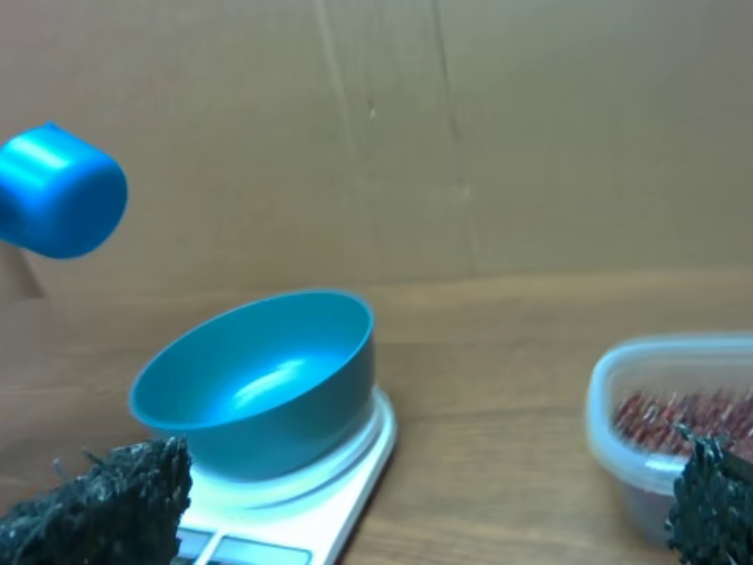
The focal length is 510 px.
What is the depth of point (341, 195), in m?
0.666
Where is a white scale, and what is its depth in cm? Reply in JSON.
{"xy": [278, 520], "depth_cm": 31.5}
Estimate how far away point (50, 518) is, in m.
0.062
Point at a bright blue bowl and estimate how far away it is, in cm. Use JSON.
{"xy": [258, 385], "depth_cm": 42.0}
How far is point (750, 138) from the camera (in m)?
0.509
